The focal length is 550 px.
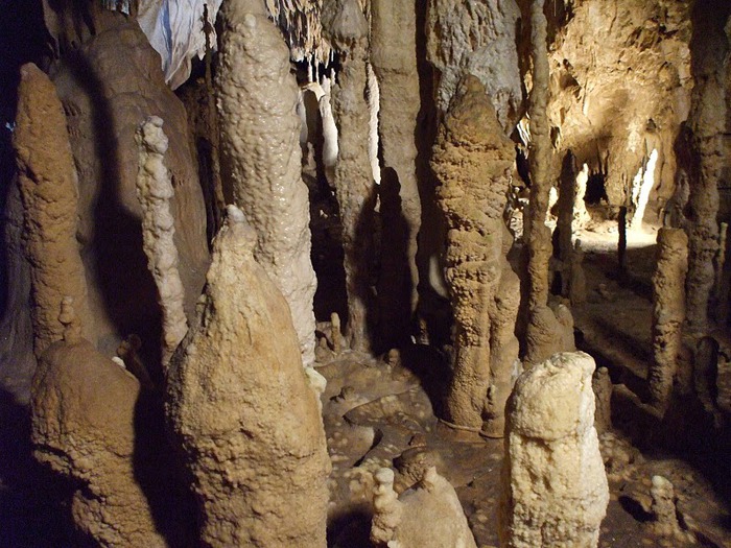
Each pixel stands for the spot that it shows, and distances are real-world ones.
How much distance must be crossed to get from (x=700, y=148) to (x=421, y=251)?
386 centimetres

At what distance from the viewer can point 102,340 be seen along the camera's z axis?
580 cm

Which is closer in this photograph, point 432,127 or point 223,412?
point 223,412

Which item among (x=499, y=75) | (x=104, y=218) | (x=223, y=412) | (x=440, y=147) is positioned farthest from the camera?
(x=104, y=218)

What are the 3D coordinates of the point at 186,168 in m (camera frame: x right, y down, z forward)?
(-2.13, -1.26, 6.57)

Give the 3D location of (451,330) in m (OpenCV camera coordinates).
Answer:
(0.81, 0.53, 5.19)

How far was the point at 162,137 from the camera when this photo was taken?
375cm

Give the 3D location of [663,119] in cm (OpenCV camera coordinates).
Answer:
(743, -385, 1376)

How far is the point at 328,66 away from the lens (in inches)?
678

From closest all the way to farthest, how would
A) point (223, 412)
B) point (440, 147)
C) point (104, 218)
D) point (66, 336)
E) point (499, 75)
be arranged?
point (223, 412) → point (66, 336) → point (440, 147) → point (499, 75) → point (104, 218)

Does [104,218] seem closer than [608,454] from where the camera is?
No

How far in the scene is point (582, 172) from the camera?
47.5 ft

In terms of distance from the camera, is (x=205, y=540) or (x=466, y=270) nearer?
(x=205, y=540)

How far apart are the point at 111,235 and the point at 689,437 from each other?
19.7ft

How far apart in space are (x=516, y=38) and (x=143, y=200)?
3668mm

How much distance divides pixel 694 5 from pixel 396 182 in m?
4.43

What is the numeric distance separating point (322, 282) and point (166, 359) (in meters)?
5.50

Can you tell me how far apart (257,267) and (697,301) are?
6785 millimetres

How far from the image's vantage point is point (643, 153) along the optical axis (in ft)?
47.9

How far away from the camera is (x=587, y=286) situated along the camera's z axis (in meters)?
9.93

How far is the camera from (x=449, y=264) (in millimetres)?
4516

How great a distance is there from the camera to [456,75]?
5172 millimetres

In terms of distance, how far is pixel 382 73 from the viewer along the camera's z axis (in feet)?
22.2
